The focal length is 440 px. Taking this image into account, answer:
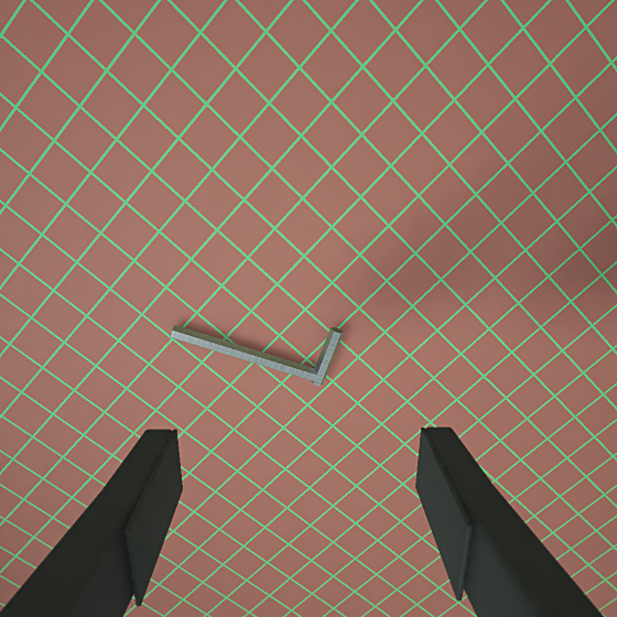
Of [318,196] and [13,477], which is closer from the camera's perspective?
[318,196]

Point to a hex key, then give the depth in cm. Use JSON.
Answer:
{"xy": [266, 358], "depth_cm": 17.8}

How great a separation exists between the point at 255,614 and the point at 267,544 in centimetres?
4.6

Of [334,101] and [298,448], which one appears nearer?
[334,101]

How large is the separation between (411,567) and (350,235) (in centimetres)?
17.2

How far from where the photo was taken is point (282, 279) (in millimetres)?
173

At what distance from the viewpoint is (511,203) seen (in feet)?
0.548

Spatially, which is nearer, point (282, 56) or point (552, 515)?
point (282, 56)

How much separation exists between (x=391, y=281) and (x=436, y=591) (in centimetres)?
16.9

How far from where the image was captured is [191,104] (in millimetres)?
153

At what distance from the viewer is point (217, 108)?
154 millimetres

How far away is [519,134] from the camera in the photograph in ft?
0.524

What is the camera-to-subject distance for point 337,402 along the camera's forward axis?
19.1 centimetres

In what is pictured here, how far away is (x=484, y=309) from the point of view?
0.590 ft

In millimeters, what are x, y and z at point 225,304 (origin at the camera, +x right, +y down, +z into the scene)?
(-33, -2, 176)

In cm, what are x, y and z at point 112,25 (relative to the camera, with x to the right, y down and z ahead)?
(-6.5, -9.4, 14.5)

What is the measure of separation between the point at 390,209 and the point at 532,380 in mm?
99

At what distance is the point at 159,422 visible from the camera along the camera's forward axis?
0.626 feet
